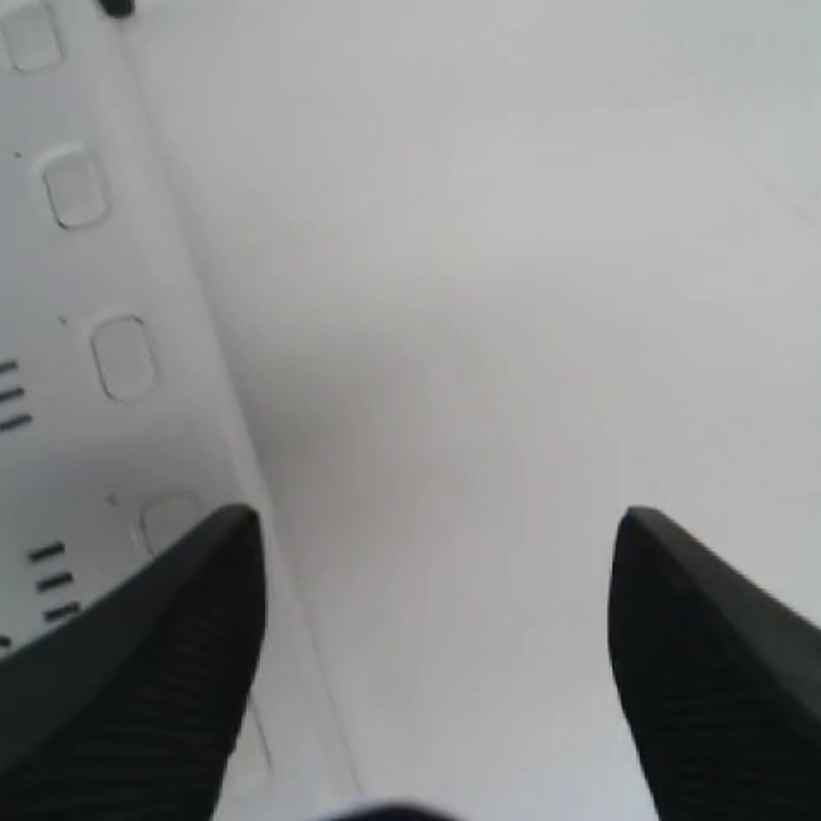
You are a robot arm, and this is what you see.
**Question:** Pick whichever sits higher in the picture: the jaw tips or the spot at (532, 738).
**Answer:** the jaw tips

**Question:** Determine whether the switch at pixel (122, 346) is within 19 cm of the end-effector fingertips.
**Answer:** yes

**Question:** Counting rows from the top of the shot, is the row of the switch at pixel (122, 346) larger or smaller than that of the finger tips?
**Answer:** smaller

